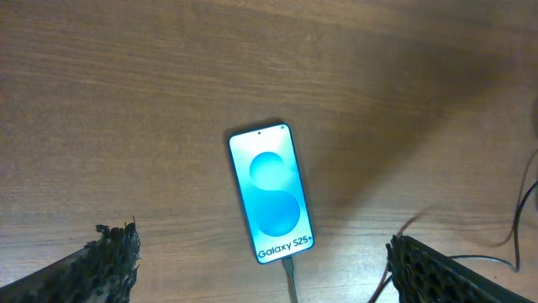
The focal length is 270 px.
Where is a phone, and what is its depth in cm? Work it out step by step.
Pixel: (262, 151)
Edges: (257, 129), (287, 256)
Apparent size = √((287 − 257)² + (256 − 129)²) = 130 px
Actual size ≈ 15.7 cm
Distance = focal length × actual size ÷ apparent size = 270 × 15.7 ÷ 130 = 32.6 cm
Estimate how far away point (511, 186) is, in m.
0.436
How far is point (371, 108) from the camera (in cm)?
36.3
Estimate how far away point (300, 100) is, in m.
0.337
